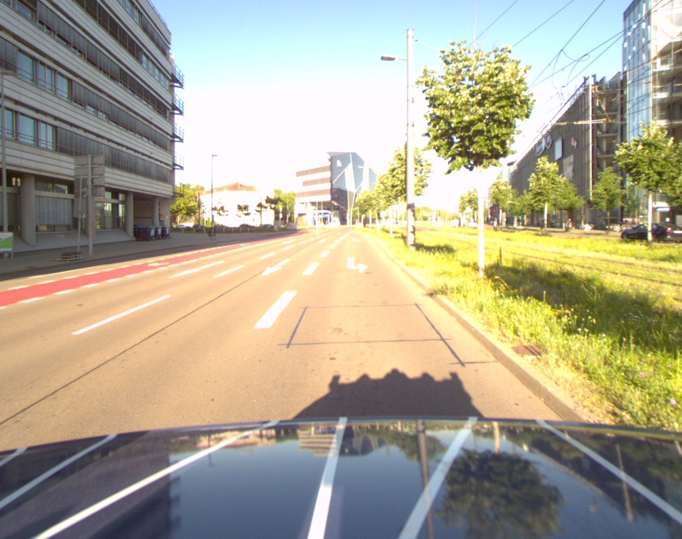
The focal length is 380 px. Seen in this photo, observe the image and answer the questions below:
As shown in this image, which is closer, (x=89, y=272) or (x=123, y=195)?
(x=89, y=272)

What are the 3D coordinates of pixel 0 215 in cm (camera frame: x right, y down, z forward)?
(-1722, -277, 1943)

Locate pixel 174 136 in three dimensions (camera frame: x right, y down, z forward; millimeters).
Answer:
(-19135, -15324, 42944)

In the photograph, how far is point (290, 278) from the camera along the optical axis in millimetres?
11741

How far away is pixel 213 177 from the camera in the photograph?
38421 mm

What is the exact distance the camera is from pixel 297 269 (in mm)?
13757

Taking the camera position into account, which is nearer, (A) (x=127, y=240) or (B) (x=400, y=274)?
(B) (x=400, y=274)

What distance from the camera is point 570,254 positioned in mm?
18258

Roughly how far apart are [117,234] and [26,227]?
1031cm

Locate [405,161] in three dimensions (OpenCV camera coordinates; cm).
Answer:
(333, -549, 1896)

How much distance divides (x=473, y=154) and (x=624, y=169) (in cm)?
1708

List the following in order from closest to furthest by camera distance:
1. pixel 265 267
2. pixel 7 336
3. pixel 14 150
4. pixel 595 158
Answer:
pixel 7 336, pixel 265 267, pixel 14 150, pixel 595 158

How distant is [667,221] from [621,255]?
41.2 metres

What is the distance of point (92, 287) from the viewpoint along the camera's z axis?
11.4 m

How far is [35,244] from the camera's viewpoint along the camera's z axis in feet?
69.1

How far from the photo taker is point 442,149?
871 cm

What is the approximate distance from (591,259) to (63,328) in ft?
60.1

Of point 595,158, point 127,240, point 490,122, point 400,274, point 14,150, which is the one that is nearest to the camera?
point 490,122

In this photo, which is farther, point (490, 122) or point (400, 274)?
point (400, 274)

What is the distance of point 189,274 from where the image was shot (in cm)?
1353

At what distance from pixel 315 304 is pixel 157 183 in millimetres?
34275

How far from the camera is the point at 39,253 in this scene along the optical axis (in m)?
21.3

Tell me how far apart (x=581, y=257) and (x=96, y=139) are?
29.7 meters
